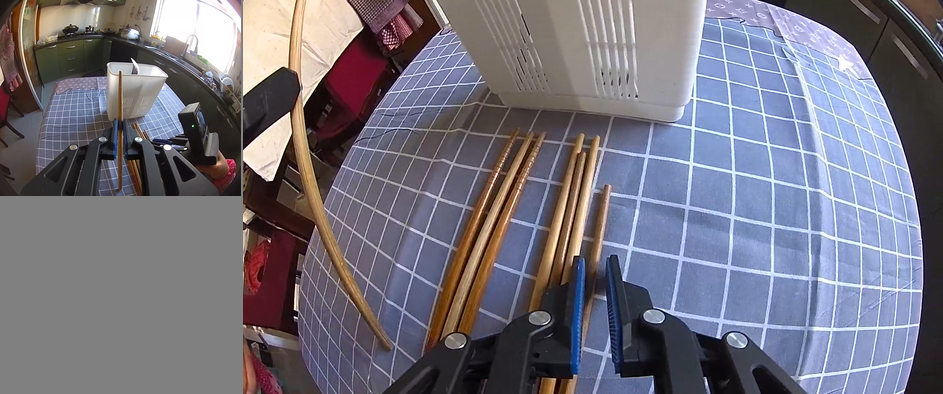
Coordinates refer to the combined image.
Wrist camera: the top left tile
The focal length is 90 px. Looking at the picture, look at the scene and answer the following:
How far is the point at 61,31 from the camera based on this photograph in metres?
1.22

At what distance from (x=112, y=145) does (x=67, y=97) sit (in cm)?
31.5

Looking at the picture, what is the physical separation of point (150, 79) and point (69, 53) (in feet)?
5.29

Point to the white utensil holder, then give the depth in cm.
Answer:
[150,90], 21.8 cm

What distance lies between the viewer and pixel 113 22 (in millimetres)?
1661

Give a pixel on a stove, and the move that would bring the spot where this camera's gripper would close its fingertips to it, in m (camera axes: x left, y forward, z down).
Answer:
[81, 34], offset (0.759, 1.269, -1.319)

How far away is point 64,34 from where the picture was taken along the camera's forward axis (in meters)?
1.31

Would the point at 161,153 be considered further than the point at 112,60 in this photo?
No

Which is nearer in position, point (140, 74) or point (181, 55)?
point (140, 74)

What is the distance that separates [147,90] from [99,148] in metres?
0.18

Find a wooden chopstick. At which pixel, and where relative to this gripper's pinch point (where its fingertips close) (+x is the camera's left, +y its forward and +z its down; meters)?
[120,96], offset (-0.001, 0.005, -0.038)

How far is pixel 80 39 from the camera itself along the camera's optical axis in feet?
4.06

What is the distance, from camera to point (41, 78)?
119.5 cm

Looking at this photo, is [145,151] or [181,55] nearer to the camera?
[145,151]

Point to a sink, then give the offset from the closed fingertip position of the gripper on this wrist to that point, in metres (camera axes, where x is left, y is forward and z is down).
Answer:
(173,56), offset (-0.745, 0.899, -0.627)

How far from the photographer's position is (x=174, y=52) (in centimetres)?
104.9

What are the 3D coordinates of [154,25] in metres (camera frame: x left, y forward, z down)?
(-0.630, 1.185, -1.306)

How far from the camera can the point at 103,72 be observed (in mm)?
1902

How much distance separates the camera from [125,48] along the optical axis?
1159 millimetres

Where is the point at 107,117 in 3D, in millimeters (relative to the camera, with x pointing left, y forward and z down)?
(39, 284, 57)

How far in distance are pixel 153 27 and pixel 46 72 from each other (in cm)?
205.8
